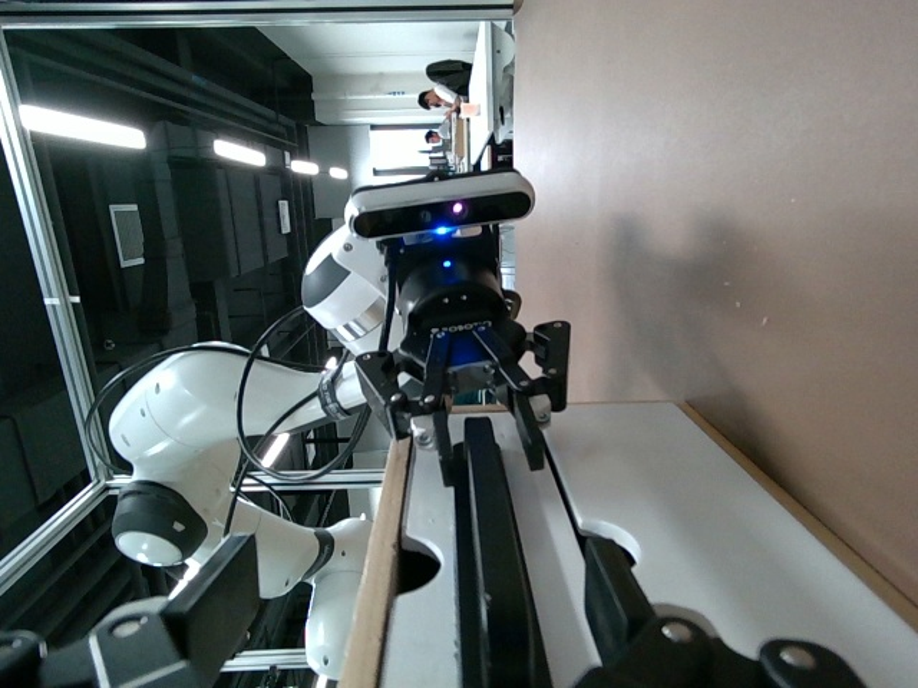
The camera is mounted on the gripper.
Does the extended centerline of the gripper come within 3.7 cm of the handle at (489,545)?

yes

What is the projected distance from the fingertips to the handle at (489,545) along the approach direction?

1.1 cm

